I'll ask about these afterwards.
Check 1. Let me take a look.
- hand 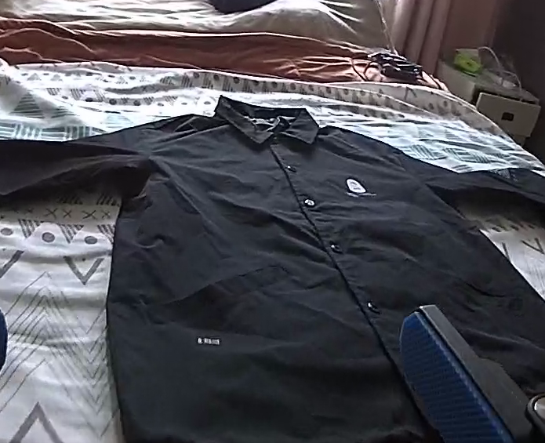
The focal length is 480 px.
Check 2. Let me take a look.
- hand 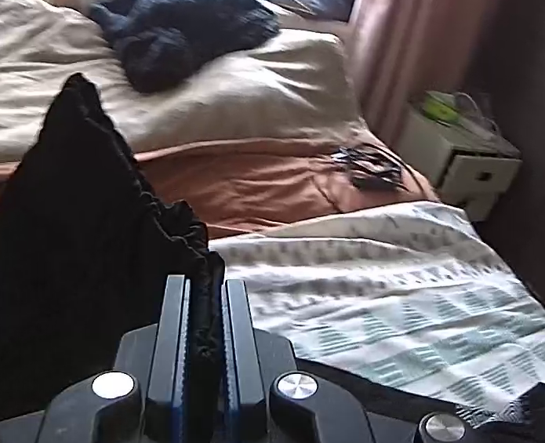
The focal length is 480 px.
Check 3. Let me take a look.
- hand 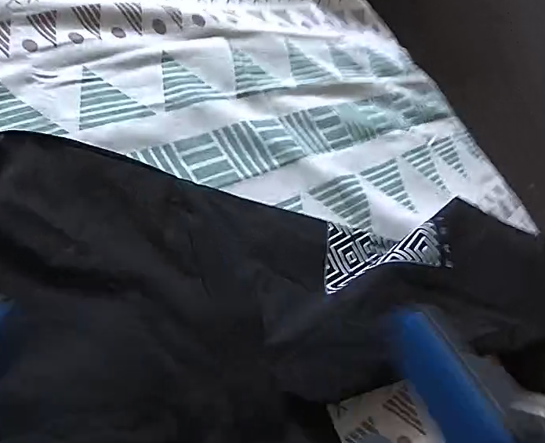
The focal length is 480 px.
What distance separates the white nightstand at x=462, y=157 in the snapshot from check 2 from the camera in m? 1.539 m
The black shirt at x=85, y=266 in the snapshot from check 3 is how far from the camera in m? 0.278 m
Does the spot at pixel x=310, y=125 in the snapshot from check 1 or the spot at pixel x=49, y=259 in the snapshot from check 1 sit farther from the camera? the spot at pixel x=310, y=125 in the snapshot from check 1
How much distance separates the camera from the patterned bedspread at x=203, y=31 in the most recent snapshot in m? 0.459 m
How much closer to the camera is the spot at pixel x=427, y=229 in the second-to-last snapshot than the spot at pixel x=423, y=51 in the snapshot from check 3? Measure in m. 0.510 m
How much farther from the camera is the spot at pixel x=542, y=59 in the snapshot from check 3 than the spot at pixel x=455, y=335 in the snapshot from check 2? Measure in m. 0.430 m
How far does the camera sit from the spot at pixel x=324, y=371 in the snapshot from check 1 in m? 0.378 m
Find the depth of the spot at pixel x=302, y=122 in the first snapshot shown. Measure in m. 0.844 m
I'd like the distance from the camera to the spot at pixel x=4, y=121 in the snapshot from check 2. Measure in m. 0.753 m
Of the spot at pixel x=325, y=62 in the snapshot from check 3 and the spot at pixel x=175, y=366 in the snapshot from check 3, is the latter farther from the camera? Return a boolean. false
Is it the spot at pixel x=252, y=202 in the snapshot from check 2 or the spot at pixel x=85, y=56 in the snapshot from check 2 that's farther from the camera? the spot at pixel x=85, y=56 in the snapshot from check 2
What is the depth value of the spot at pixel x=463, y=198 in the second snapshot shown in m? 1.703 m
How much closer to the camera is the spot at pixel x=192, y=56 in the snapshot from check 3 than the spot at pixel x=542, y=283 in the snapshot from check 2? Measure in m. 1.180 m
